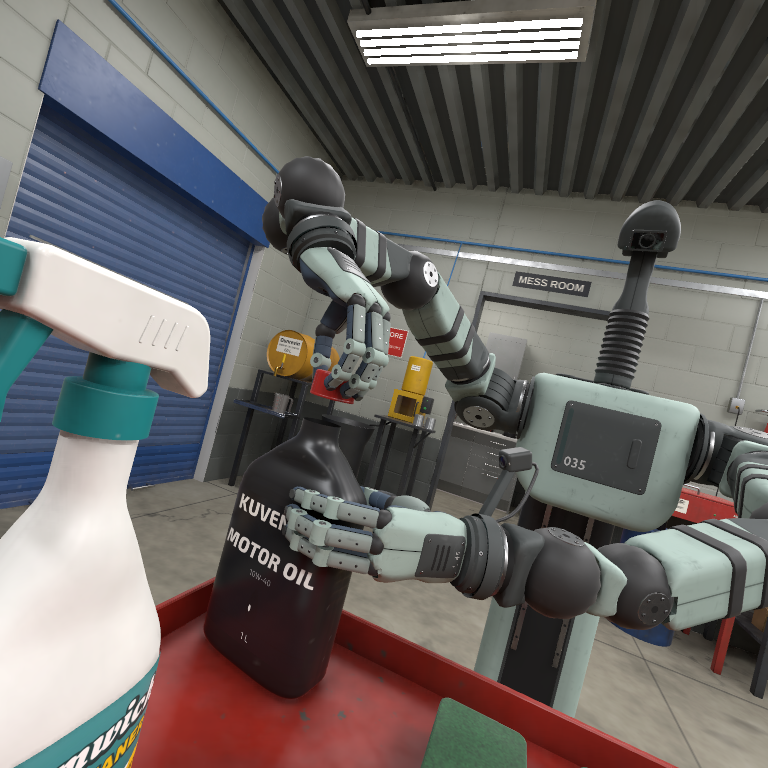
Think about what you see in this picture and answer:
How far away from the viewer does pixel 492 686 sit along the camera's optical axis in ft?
1.172

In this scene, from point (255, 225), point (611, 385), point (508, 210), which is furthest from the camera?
point (508, 210)

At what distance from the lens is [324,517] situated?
31.9cm

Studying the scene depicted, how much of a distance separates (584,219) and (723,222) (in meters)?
0.954

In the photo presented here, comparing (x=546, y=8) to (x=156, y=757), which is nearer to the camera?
(x=156, y=757)

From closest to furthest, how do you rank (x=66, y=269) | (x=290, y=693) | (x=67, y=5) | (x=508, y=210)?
(x=66, y=269)
(x=290, y=693)
(x=67, y=5)
(x=508, y=210)

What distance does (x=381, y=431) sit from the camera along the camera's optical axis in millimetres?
3264

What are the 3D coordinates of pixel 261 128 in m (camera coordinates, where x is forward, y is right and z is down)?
(3.029, -0.900, -1.877)

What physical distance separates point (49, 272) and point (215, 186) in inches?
122.00

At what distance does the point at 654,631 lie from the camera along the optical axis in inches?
100.05

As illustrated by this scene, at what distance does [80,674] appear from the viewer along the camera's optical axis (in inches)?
6.15

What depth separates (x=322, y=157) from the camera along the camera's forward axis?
3.799 m

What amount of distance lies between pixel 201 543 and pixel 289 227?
2397mm

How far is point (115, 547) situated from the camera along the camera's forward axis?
16.4 centimetres

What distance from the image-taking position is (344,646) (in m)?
0.403

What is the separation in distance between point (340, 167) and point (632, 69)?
8.540 ft

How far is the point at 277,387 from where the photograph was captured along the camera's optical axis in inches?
157.74

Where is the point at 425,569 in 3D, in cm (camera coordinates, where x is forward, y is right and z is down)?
(30.9, 3.1, 13.9)

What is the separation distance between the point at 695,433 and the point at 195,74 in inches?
121.27

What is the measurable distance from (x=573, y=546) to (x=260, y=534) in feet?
0.841

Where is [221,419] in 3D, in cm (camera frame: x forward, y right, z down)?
(337.5, -133.0, 29.1)

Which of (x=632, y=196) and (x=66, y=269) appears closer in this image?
(x=66, y=269)

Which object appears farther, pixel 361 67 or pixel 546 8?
pixel 361 67
